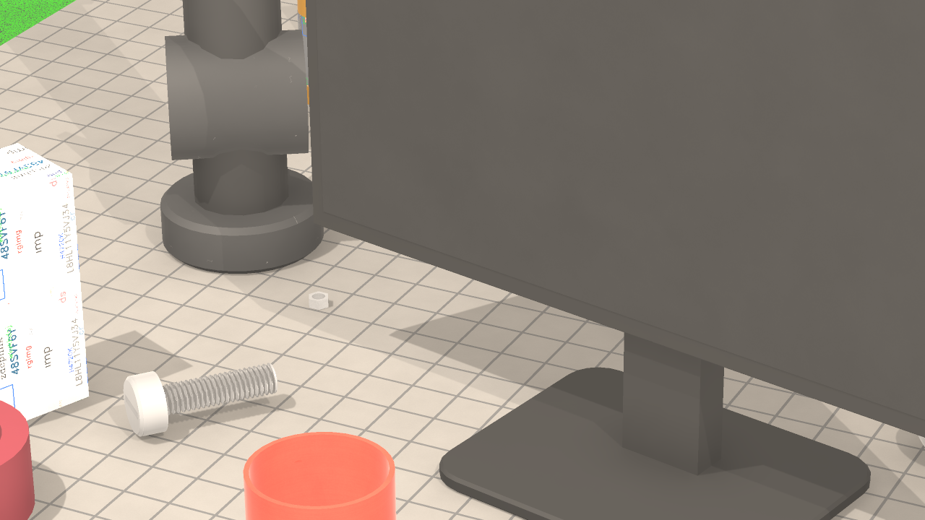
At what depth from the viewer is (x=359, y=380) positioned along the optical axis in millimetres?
1890

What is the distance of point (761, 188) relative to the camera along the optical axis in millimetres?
1637

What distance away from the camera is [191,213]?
2032 millimetres

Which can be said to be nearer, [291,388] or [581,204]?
[581,204]

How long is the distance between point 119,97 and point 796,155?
823 mm

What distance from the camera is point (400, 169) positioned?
1.81m

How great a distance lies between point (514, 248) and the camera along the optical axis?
5.819ft

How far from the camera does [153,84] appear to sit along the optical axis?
7.619 ft

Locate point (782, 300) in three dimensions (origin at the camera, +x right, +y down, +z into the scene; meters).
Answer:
(0.179, 0.023, 1.656)

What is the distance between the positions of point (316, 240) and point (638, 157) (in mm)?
418

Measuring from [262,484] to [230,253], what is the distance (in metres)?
0.41

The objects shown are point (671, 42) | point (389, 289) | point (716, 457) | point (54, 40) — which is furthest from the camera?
point (54, 40)

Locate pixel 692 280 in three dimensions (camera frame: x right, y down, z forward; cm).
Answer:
(13.2, 1.2, 169.3)

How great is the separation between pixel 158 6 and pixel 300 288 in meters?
0.54

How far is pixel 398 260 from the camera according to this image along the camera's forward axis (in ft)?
6.70

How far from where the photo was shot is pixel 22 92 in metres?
2.31

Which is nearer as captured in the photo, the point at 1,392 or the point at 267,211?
the point at 1,392
